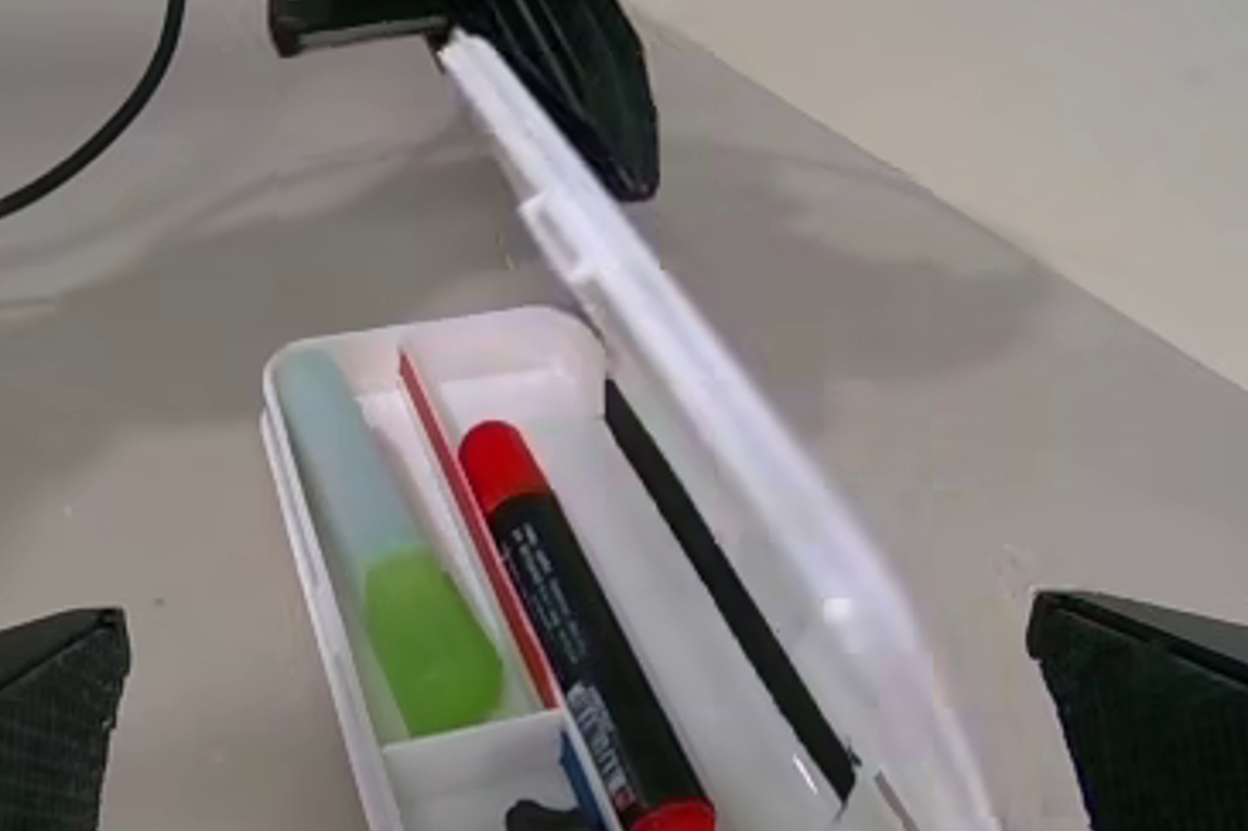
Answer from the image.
The estimated width of the lime-green cap at pixel 377,583 is 0.02m.
Along the camera's viewing axis, the lime-green cap at pixel 377,583 is 0.29m out.
